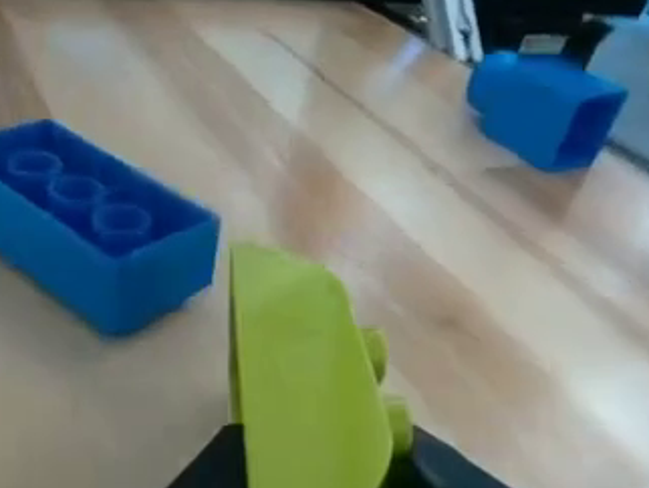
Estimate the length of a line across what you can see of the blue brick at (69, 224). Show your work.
Actual size ~ 3.6 cm
Opposite edges: (37, 281), (110, 156)
Apparent size = sqrt((110 - 37)**2 + (281 - 156)**2) = 145 px
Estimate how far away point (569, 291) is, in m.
0.195
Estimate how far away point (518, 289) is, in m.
0.191
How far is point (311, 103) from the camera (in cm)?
28.1
